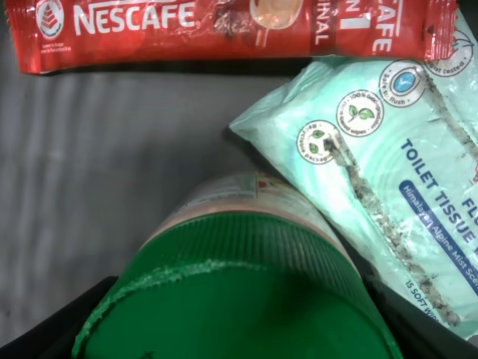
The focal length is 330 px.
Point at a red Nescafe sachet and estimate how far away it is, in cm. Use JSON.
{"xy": [218, 27], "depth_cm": 10.2}
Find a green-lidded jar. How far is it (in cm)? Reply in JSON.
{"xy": [230, 289], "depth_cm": 5.5}
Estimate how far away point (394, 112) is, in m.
0.10
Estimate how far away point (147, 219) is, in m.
0.14
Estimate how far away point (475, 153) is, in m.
0.10
